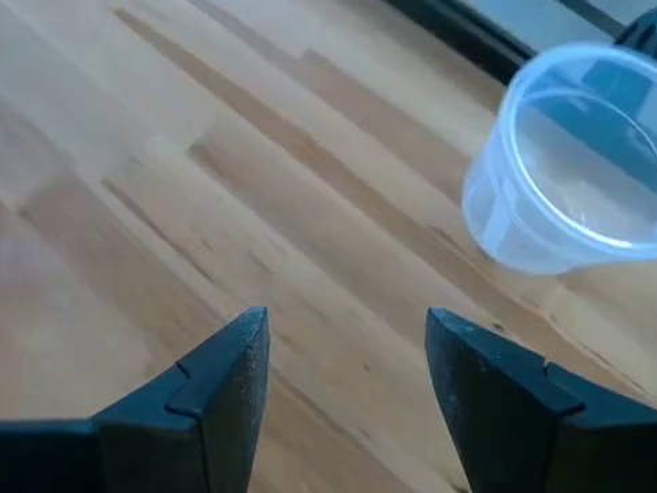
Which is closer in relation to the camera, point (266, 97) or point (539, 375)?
point (539, 375)

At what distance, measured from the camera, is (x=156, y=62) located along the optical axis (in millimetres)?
286

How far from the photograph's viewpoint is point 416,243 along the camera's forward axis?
0.873ft

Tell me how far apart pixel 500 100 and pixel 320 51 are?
12.6cm

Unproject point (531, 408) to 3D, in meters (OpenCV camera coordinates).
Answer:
(0.029, 0.024, 0.065)

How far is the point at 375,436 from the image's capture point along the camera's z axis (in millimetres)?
230

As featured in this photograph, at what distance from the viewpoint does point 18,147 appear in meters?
0.26

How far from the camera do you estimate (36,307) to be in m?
0.23

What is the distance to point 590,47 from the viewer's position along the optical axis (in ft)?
0.71

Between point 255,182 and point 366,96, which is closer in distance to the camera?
point 255,182

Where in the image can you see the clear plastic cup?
(600, 156)

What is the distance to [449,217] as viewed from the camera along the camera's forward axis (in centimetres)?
27.4

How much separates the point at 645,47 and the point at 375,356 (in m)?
0.26

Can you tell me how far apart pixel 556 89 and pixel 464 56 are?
0.10 meters

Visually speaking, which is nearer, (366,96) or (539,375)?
(539,375)

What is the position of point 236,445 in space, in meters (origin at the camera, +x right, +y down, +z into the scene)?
(-0.016, 0.034, 0.075)

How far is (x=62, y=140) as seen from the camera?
262 millimetres

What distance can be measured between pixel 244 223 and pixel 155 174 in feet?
0.20
